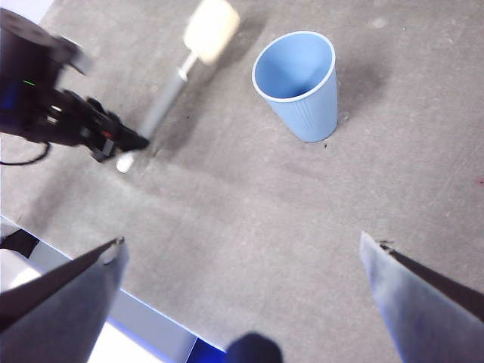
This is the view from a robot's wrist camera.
Q1. Operator question: how far should I jog the arm left/right and up/down to center on the cup seen at (x=296, y=85)? Roughly is fine.
A1. right by 0.06 meters and up by 0.03 meters

Q2. Operator question: how far should I jog the arm left/right and up/down to center on the brush seen at (x=172, y=85)? Roughly is fine.
A2. left by 0.11 meters and up by 0.02 meters

Q3. How far past the fingertips, in the pointing direction, is the brush seen at (x=172, y=85)? Roughly is fine.
A3. 0.41 meters

Q4. what depth is the cup seen at (x=296, y=85) at
Roughly is fine.
A4. 0.40 meters

